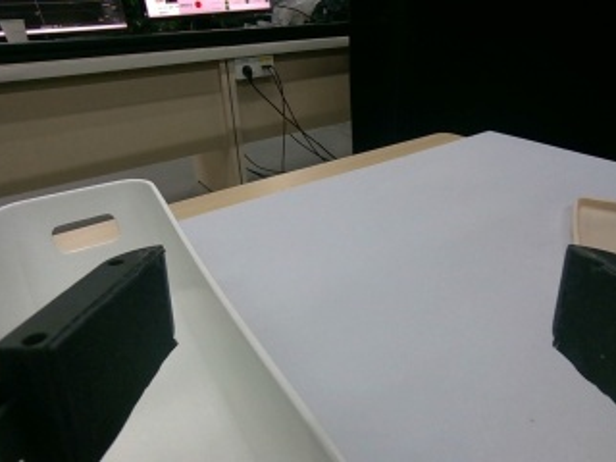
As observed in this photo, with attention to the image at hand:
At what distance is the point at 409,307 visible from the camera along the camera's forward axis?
305 mm

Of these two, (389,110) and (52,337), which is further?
(389,110)

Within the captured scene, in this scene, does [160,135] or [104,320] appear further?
[160,135]

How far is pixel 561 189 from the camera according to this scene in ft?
1.54

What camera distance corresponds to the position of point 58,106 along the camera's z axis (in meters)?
1.41

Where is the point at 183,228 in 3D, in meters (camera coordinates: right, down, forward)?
(-0.126, -0.003, 0.433)

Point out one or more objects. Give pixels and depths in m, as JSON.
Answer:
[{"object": "bin", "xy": [39, 231], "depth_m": 0.270}]

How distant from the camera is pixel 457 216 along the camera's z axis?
42.9 cm

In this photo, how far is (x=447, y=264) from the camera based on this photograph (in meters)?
0.35

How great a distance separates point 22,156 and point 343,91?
1.30 meters

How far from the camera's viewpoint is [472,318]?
29.1 cm

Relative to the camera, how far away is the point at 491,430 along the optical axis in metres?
0.21

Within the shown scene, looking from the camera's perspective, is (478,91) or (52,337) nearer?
(52,337)

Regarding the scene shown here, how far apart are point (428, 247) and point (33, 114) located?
4.816ft

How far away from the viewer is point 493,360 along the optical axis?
0.26 meters

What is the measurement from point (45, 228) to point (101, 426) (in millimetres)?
245

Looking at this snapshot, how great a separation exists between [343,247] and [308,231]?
4.5 cm

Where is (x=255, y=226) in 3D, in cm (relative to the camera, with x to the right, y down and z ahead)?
(-5.3, -0.5, 42.9)
